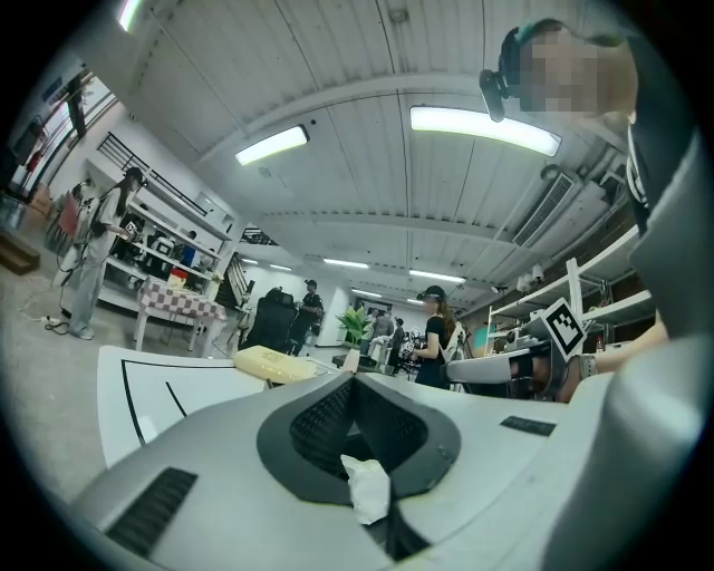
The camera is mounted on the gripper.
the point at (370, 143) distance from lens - 161.6 centimetres
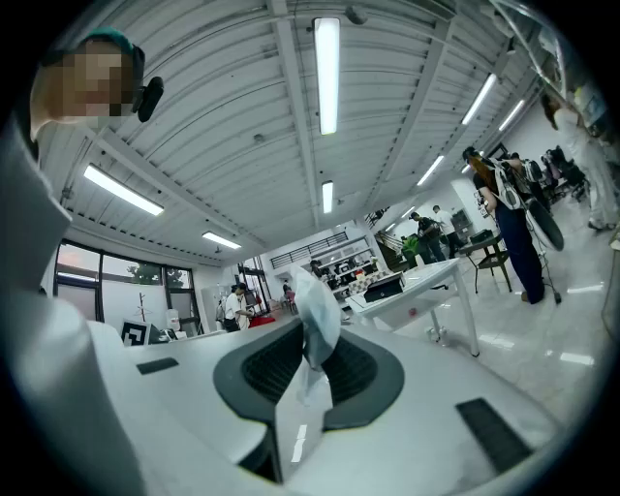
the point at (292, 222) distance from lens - 434.0 centimetres
